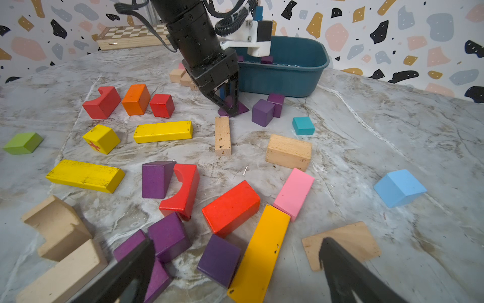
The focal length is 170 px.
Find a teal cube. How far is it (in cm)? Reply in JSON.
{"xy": [303, 125], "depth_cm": 28.7}
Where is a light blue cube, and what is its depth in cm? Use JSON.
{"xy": [399, 188], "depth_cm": 19.4}
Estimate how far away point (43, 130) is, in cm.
30.2
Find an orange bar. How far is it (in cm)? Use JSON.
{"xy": [236, 206], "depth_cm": 18.1}
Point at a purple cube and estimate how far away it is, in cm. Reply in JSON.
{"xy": [167, 232], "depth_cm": 16.5}
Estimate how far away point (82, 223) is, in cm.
19.5
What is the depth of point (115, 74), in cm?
43.6
